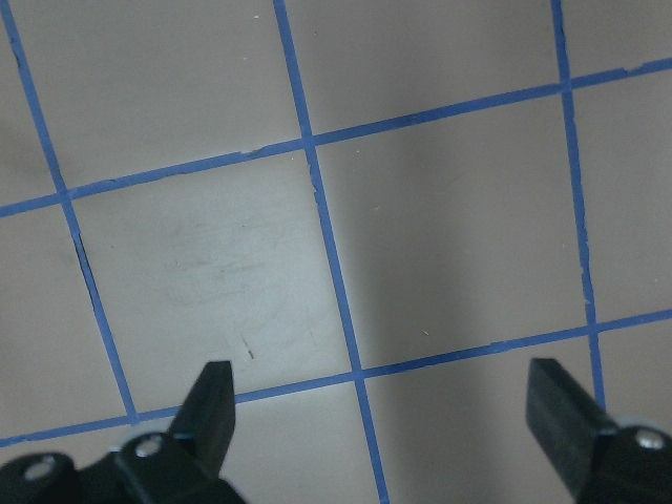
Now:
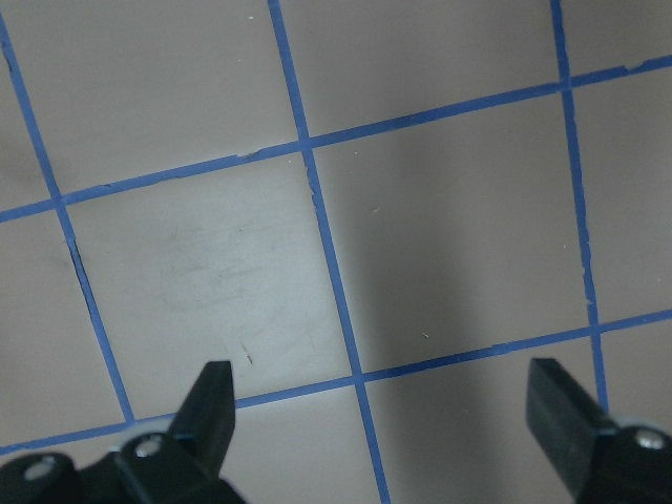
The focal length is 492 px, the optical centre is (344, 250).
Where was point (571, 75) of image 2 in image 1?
[571, 76]
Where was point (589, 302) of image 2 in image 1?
[587, 302]
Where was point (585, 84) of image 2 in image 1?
[585, 86]
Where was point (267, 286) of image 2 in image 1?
[268, 282]
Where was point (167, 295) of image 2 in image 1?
[170, 290]
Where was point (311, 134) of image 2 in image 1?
[314, 132]
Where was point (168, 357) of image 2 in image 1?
[170, 351]
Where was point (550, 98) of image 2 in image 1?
[551, 99]
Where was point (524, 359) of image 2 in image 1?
[523, 358]
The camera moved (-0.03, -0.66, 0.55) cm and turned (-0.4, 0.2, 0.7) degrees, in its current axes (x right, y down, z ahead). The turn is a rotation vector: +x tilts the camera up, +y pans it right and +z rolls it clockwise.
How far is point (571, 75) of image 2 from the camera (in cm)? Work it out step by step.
In image 1: (571, 76)
Lens distortion: small
Corrected for the turn = (571, 76) rotated by (0.4, -0.2, -0.7) degrees = (567, 70)
Shift in y = 70 − 75 = -5 px, too small to triangulate
Depth ≈ 43.6 cm
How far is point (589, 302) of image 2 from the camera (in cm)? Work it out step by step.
In image 1: (587, 302)
Lens distortion: small
Corrected for the turn = (587, 302) rotated by (0.4, -0.2, -0.7) degrees = (585, 295)
Shift in y = 295 − 302 = -7 px, too small to triangulate
Depth ≈ 47.9 cm
